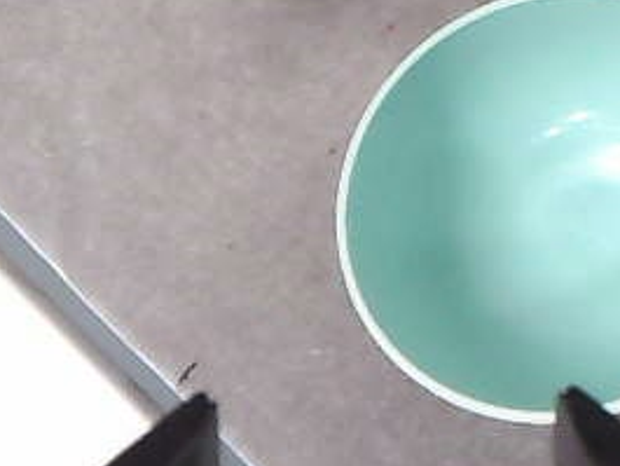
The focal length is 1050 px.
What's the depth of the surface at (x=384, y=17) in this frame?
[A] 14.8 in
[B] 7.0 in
A
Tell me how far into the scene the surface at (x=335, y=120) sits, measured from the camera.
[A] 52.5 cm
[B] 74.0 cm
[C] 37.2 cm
C
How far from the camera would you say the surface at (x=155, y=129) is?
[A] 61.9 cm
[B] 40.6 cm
B
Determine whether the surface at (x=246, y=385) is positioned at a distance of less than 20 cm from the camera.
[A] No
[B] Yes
A
